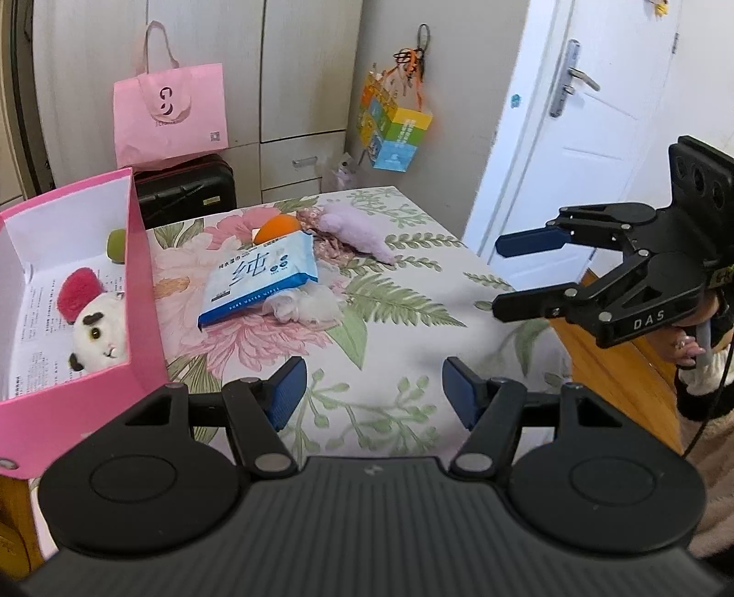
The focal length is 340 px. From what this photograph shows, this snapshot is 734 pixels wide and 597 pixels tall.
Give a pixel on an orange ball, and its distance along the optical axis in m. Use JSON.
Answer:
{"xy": [277, 227], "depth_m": 0.354}

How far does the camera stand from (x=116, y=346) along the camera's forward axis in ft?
0.663

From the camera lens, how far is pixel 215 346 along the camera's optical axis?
29.1 centimetres

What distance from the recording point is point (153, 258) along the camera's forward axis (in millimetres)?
362

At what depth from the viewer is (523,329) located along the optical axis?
1.206ft

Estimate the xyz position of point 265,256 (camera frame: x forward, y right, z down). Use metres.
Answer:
(0.321, -0.102, -0.026)

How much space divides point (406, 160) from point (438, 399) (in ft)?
2.495

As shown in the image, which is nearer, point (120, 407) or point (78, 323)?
point (120, 407)

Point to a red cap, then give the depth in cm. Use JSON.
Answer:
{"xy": [79, 294], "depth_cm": 25.6}

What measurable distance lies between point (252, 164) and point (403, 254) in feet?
2.813

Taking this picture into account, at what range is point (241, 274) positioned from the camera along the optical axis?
0.313m

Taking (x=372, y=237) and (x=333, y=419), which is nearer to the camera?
(x=333, y=419)

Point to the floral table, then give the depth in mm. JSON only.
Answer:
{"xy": [394, 331], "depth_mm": 341}

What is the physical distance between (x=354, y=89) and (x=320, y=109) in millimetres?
147

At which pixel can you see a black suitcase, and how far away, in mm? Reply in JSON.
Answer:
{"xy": [185, 190], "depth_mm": 763}

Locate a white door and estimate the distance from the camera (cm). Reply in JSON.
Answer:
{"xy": [578, 137], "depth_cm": 80.0}

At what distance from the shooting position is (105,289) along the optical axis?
307 mm

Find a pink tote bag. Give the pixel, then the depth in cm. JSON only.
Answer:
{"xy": [171, 115], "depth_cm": 69.7}

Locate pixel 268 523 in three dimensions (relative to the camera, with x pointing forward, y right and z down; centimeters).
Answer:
(4.3, -1.6, 3.8)

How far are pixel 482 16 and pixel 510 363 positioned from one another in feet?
2.465

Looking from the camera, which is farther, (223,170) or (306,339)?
(223,170)

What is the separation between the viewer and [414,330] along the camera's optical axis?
1.129ft

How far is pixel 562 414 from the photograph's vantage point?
0.074m
